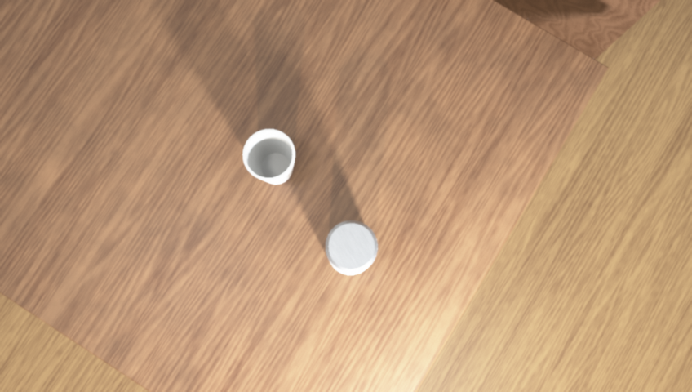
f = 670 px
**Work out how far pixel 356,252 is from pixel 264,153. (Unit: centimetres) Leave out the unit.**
22.1

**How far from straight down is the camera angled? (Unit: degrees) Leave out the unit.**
8

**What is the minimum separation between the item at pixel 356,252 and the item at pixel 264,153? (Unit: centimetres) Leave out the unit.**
9.6

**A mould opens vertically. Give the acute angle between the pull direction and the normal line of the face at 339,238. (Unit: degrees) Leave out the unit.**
0

